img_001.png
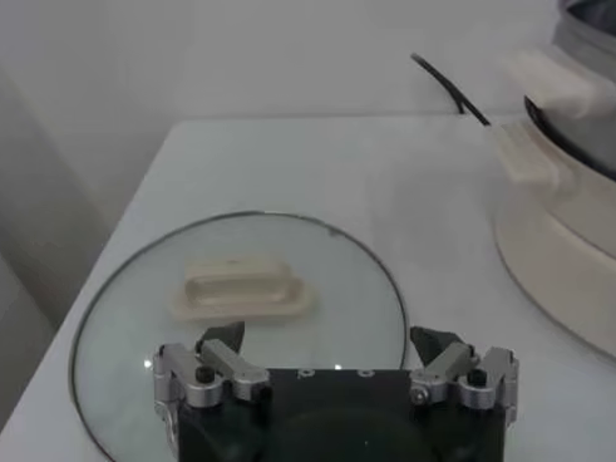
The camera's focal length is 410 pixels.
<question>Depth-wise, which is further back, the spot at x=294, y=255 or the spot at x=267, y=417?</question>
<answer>The spot at x=294, y=255</answer>
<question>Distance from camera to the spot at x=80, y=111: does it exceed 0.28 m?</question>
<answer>Yes</answer>
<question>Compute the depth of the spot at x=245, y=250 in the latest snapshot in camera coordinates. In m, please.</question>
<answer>0.422 m</answer>
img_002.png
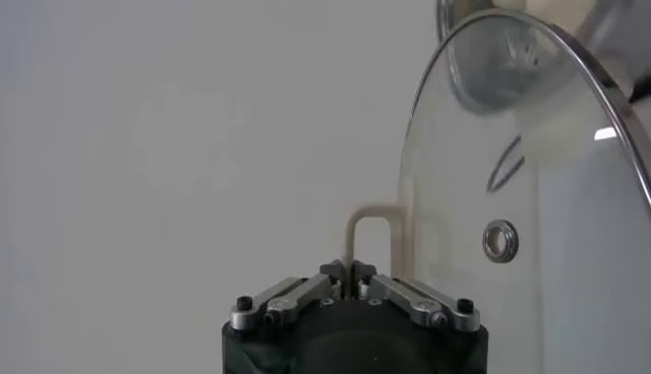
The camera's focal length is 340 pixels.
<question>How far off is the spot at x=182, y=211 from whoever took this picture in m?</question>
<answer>0.537 m</answer>
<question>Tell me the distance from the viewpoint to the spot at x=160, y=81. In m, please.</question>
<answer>0.538 m</answer>
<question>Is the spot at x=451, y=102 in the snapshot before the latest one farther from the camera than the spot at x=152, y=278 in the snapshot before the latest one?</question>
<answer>Yes</answer>
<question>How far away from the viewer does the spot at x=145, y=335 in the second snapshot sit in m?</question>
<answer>0.531 m</answer>
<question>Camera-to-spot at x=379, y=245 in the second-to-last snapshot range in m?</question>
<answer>0.436 m</answer>
